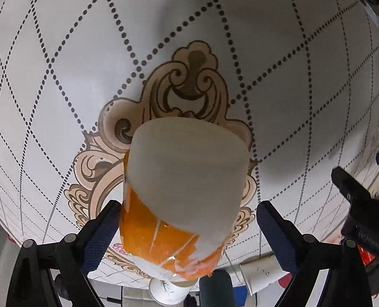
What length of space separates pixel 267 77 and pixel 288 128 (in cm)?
4.5

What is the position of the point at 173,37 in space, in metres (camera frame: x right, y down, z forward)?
(-0.008, -0.064, 0.077)

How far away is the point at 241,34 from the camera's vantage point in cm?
7.8

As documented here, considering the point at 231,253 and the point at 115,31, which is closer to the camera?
the point at 115,31

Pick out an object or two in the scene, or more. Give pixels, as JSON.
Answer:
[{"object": "orange band", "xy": [158, 236]}]

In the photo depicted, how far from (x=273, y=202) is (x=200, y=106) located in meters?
0.137

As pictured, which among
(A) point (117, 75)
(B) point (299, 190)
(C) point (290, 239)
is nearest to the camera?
(C) point (290, 239)

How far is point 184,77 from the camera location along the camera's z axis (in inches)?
3.61

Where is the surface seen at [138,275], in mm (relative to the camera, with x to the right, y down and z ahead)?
(-111, 268, 292)

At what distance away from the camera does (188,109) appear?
0.104m

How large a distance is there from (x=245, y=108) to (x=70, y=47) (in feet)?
0.396

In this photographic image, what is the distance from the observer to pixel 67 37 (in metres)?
0.066

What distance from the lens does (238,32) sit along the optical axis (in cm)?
7.7

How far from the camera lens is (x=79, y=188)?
13.4 cm

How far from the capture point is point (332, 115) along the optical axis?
110 millimetres

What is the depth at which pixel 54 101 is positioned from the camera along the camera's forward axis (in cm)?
8.8

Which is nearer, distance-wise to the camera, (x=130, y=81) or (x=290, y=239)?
(x=290, y=239)

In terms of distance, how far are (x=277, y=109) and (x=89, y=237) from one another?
138 mm
